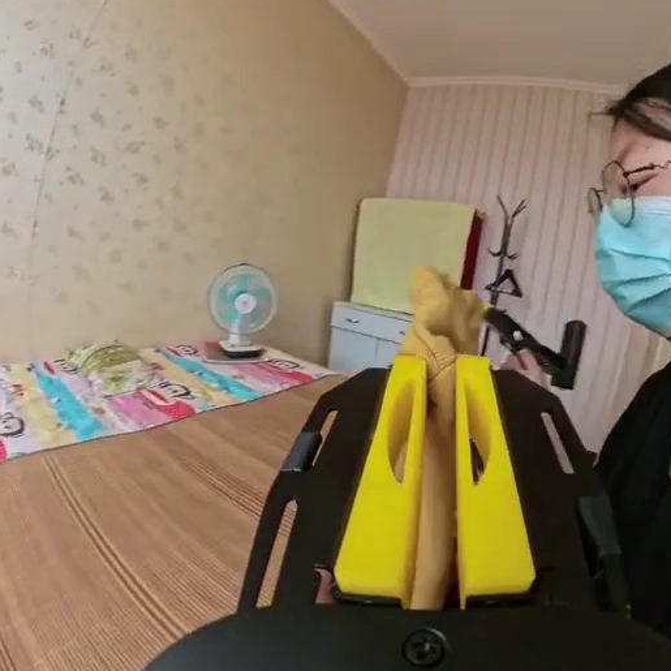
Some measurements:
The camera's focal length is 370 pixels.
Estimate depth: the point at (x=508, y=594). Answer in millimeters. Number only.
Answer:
51
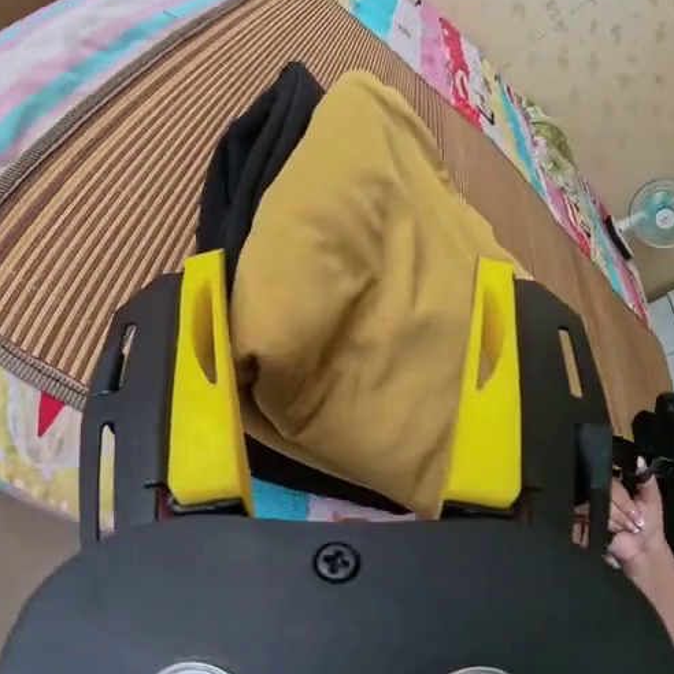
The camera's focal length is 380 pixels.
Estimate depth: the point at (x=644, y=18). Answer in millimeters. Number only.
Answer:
991
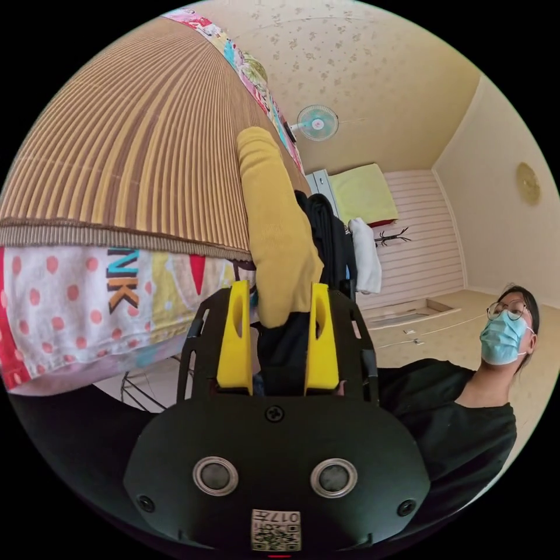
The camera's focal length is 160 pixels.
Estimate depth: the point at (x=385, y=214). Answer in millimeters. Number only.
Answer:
2246
